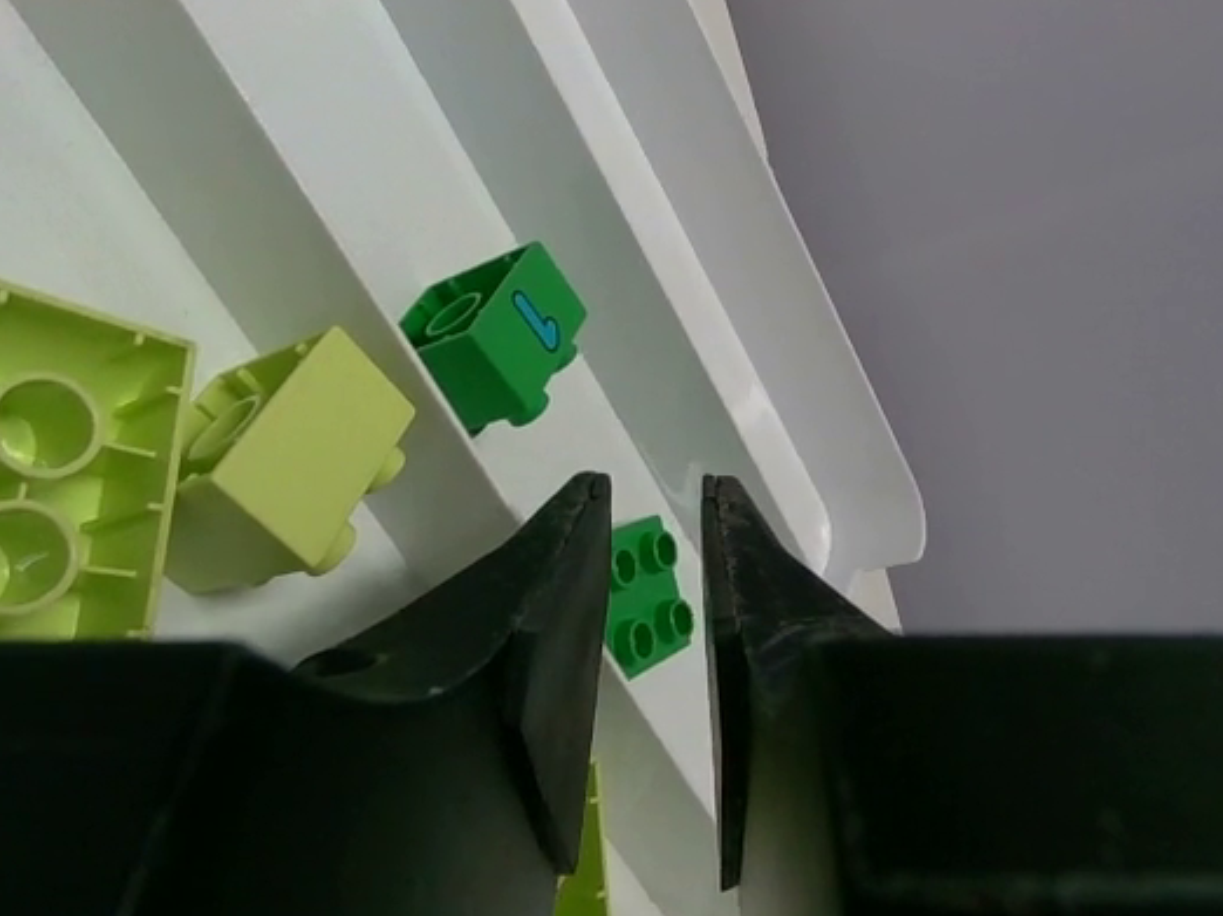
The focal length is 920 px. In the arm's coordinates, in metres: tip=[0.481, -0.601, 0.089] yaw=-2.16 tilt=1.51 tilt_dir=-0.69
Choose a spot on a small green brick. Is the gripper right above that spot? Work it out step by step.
Small green brick: at (495, 329)
Going straight down, the gripper lands at: (446, 551)
Offset right in the picture ≈ -0.018 m, after correcting for the viewing angle (in raw pixels, the point is right of the landing spot)
Offset up in the picture ≈ 0.032 m
Picture right, in the arm's axes = (cos(yaw), sin(yaw)) = (cos(-2.16), sin(-2.16)) = (-0.556, -0.831)
Picture up, in the arm's axes = (-sin(yaw), cos(yaw)) = (0.831, -0.556)
Move = offset right · picture right + offset up · picture up = -0.018 · (-0.556, -0.831) + 0.032 · (0.831, -0.556) = (0.037, -0.003) m
New position = tip + move = (0.481, -0.601) + (0.037, -0.003) = (0.518, -0.604) m
Distance to move = √(0.037² + (-0.003)²) = 0.037 m
Lined up (within 0.02 m)? 0.037 ≥ 0.02, so no
